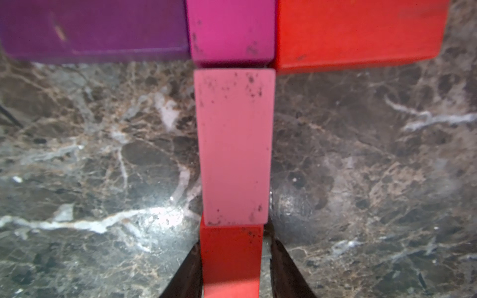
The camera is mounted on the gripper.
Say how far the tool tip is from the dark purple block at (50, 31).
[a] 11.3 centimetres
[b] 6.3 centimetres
[a] 11.3 centimetres
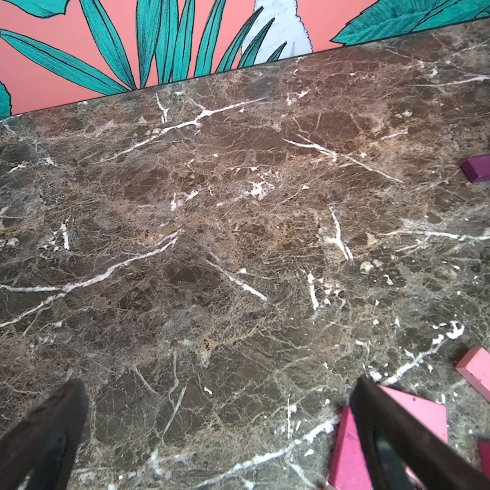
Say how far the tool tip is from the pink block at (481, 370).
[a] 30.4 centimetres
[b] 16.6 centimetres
[a] 30.4 centimetres
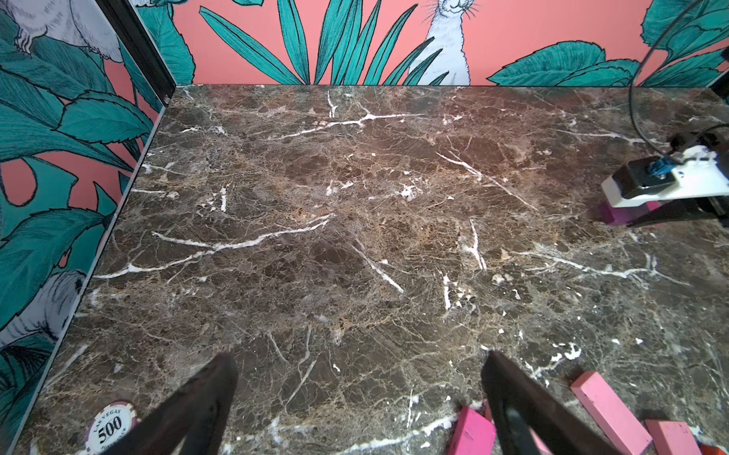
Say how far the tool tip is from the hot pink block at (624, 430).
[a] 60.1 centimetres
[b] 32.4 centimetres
[b] 32.4 centimetres
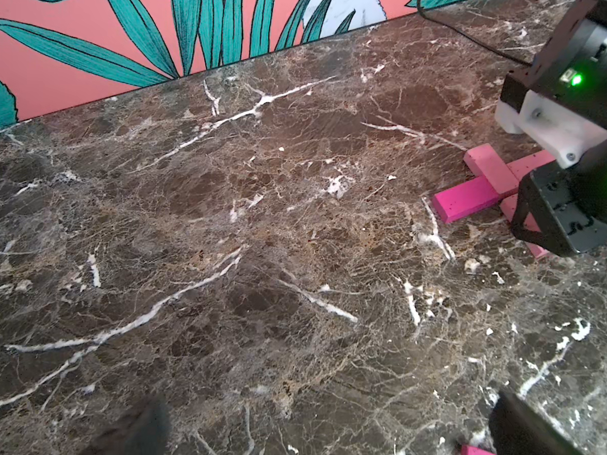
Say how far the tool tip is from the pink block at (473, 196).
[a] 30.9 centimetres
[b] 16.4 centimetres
[a] 30.9 centimetres
